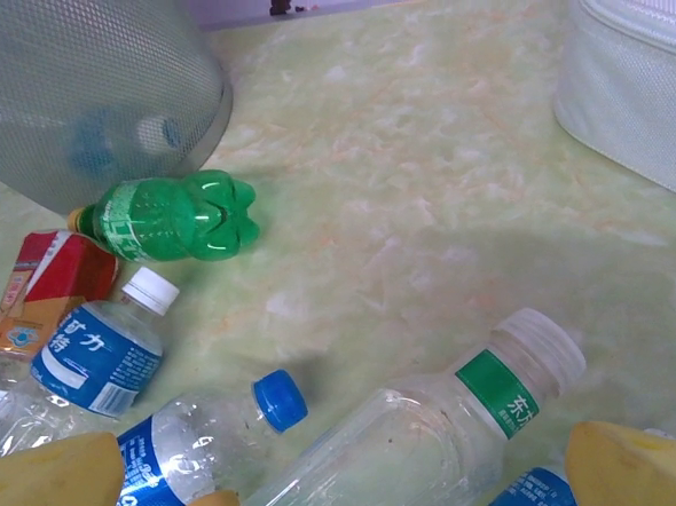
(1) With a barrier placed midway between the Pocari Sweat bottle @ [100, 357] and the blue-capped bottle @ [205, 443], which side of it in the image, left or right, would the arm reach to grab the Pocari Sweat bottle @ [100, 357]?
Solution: left
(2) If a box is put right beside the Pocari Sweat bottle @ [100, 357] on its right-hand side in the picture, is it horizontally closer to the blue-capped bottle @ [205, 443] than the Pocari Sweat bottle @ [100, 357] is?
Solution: yes
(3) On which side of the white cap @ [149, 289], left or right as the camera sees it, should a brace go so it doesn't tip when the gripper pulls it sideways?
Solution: right
